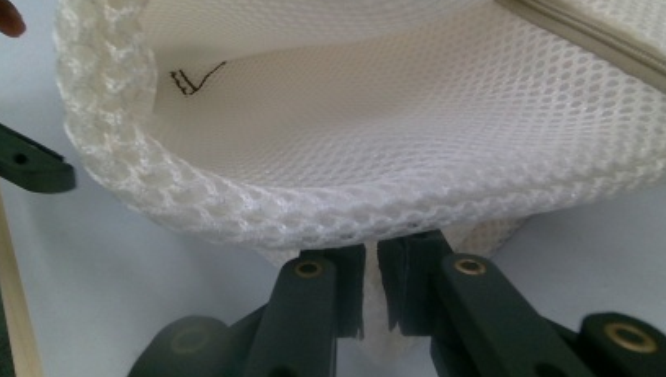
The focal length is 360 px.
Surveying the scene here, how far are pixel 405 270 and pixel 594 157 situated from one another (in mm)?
58

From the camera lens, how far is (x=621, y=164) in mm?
89

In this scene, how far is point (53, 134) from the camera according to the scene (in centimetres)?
24.4

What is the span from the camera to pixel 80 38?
7.7 cm

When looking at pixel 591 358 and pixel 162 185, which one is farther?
pixel 162 185

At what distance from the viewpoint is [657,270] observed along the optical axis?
5.35 inches

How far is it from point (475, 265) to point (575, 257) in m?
0.10

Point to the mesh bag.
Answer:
(399,149)

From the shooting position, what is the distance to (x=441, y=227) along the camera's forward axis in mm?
85

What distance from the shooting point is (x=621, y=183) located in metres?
0.09

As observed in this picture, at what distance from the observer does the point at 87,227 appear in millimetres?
196

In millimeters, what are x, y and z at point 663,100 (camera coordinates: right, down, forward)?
(95, -25, 100)

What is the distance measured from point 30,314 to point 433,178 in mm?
205

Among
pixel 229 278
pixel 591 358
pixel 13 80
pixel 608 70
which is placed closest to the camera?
pixel 591 358

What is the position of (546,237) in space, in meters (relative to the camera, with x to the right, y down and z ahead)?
(0.087, 0.020, 0.144)

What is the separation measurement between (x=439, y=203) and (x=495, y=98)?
0.08 metres

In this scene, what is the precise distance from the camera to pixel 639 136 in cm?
9.5

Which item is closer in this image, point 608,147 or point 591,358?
point 591,358
